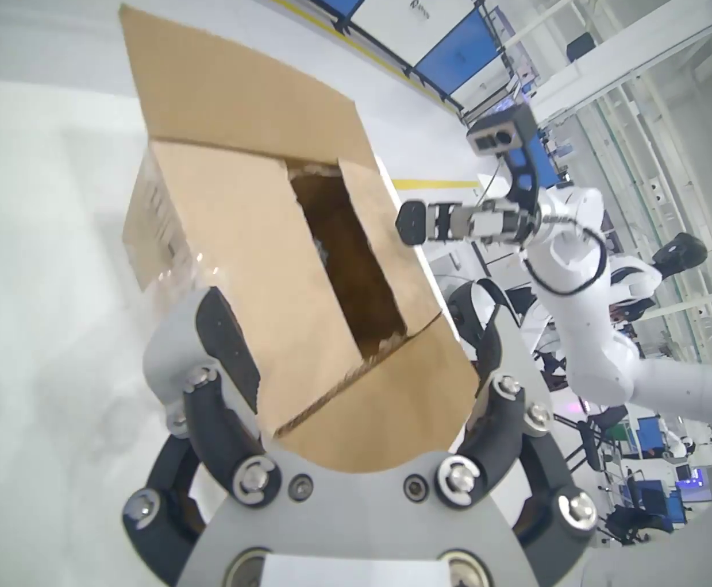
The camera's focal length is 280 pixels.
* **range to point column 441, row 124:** 147.5 inches
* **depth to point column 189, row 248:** 7.4 inches
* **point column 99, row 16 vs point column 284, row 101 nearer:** point column 284, row 101
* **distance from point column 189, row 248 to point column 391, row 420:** 9.0 inches
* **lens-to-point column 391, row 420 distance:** 10.3 inches
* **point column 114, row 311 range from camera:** 10.7 inches
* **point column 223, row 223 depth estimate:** 8.3 inches
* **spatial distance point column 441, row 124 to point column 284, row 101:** 167.8 inches
